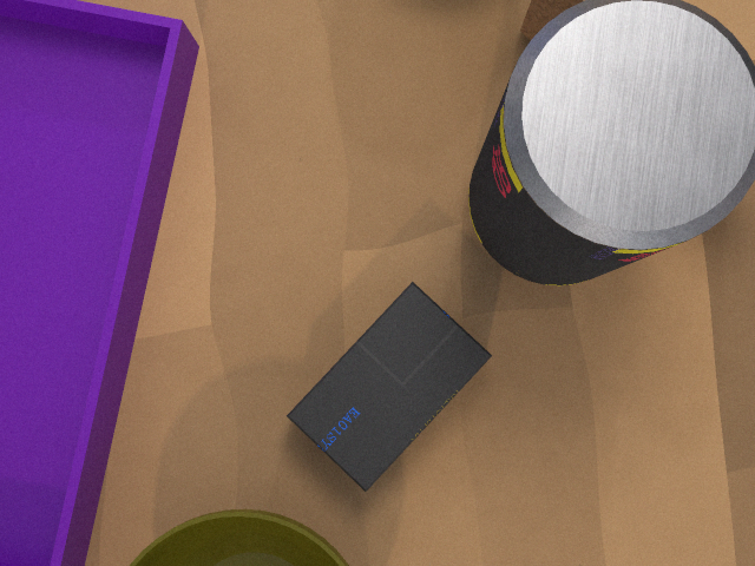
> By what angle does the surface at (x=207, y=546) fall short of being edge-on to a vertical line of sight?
46°
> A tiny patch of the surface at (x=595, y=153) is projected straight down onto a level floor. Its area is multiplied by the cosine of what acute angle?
0°
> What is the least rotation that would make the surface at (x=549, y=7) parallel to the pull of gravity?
0°
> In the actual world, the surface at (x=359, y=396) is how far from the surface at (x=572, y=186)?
0.124 m
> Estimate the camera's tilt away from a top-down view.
5°
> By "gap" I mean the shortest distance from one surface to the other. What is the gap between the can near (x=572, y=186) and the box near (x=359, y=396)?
0.028 m
